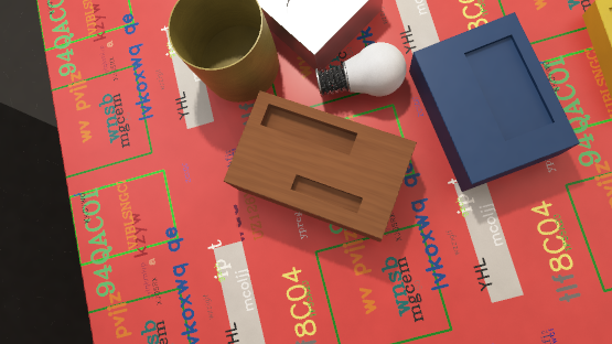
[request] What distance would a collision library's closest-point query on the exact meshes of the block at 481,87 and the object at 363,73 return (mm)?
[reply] 5 millimeters.
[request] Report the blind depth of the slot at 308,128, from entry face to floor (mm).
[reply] 9 millimeters.
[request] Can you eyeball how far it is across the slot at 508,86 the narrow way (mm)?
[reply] 41 millimeters.
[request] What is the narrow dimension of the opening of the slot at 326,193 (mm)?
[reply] 13 millimeters.
